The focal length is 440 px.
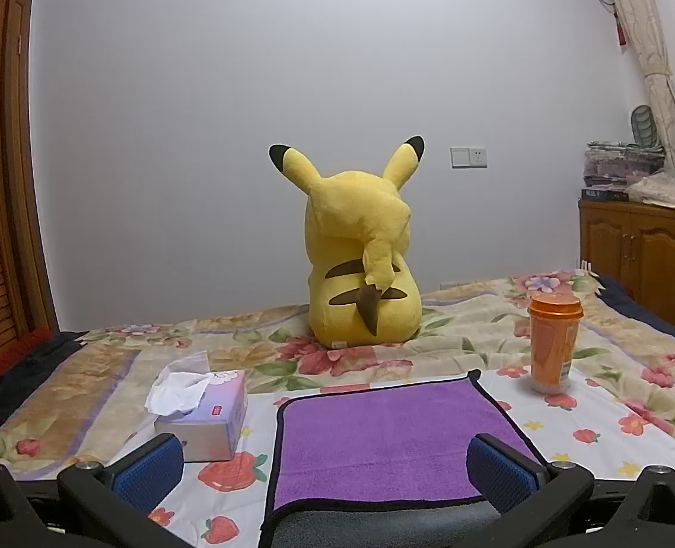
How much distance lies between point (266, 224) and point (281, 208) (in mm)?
94

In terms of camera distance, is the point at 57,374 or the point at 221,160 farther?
the point at 221,160

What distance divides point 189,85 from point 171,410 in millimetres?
1641

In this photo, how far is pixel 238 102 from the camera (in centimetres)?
175.0

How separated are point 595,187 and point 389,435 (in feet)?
6.12

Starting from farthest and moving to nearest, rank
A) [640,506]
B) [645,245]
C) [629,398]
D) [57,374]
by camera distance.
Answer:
[645,245] > [57,374] > [629,398] > [640,506]

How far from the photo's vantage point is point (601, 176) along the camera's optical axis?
1782mm

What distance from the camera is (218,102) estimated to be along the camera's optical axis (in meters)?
1.74

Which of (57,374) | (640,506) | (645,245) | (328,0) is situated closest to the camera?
(640,506)

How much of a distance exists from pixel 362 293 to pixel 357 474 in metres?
0.44

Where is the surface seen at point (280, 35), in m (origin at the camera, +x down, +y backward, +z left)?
(-1.047, -1.714, 0.236)

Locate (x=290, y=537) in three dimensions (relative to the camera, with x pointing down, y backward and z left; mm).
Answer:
(204, -299, 37)

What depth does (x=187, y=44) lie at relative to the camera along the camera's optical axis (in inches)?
65.90

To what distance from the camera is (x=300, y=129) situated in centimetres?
179.9

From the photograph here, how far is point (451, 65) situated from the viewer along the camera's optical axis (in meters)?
1.80

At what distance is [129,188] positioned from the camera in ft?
5.76

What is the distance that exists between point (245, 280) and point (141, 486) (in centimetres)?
180.9

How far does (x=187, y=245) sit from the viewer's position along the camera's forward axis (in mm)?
1828

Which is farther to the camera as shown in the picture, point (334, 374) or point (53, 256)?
point (53, 256)

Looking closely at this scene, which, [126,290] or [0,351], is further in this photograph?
[126,290]

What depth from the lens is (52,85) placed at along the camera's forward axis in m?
1.62

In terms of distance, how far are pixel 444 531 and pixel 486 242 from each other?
178.5cm

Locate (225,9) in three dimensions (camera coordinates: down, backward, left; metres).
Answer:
(-1.192, -1.663, 0.480)
